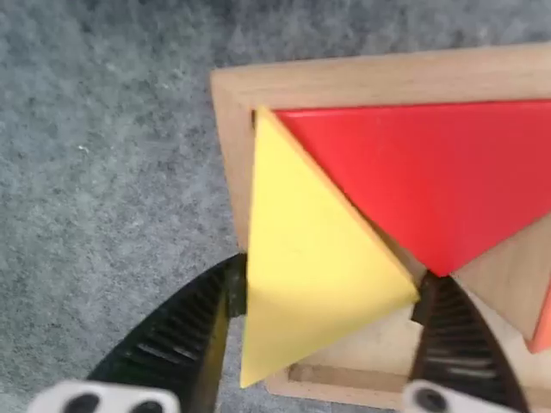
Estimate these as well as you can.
The large red triangle at (430, 172) has a depth from the camera of 10.1 cm.
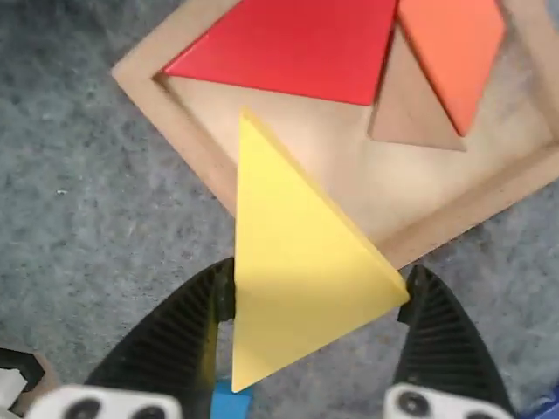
The large yellow triangle at (293, 279) has a depth from the camera of 11.3 cm.
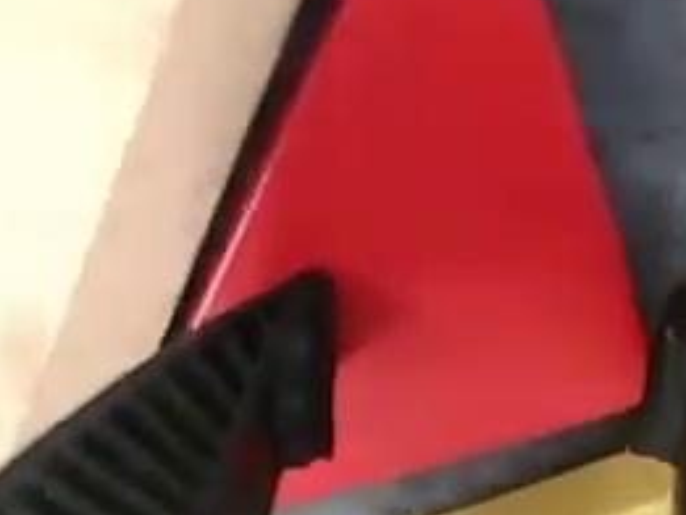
The red triangle at (437, 206) has a depth from the camera of 11.3 cm.
